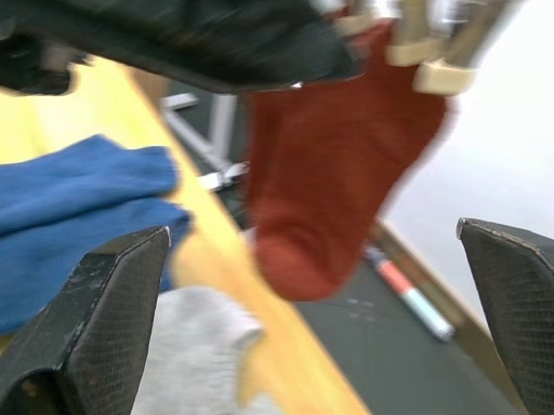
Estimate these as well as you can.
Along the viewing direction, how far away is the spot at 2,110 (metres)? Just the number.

0.401

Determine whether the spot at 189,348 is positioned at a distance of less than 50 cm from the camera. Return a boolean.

True

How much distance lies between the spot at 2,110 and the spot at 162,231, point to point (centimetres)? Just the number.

39.3

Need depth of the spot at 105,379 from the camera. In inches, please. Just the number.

2.7

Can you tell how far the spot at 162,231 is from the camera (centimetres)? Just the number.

10.2

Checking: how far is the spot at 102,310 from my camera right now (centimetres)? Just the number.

6.7

